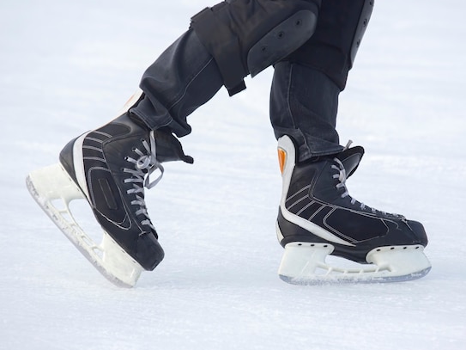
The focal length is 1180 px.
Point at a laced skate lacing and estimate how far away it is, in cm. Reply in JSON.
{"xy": [143, 176], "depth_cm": 236.0}
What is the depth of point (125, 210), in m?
2.32
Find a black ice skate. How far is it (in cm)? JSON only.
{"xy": [109, 193], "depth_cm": 231.0}
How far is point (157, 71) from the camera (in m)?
2.31
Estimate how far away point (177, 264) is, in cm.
245.7
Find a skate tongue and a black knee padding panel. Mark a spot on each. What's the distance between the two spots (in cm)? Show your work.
Skate tongue: pixel (170, 147), depth ≈ 235.7 cm
Black knee padding panel: pixel (281, 41), depth ≈ 231.6 cm
Difference in the image plane ≈ 30.3 cm
Depth difference = 235.7 − 231.6 = 4.1 cm
Total distance = √(difference in the image plane² + depth difference²) = √(30.3² + 4.1²) = 30.6 cm
